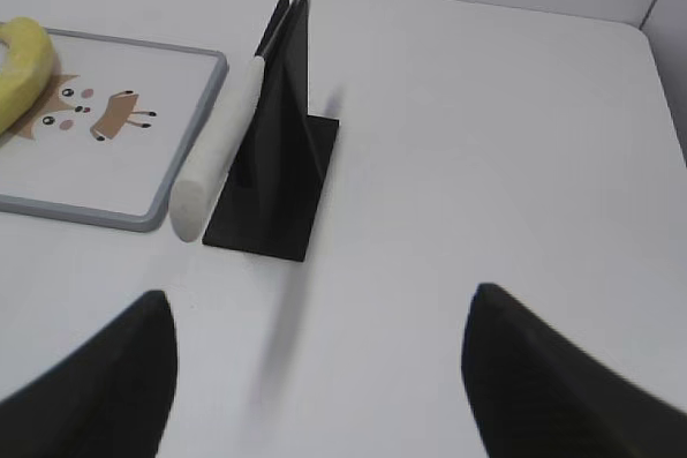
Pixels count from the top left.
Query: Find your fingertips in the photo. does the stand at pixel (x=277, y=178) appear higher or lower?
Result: Higher.
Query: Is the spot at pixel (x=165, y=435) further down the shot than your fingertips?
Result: Yes.
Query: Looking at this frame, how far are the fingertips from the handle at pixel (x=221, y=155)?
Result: 18.1 cm.
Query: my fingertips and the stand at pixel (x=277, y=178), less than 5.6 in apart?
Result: No.
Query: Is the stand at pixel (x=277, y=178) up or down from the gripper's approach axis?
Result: Down.
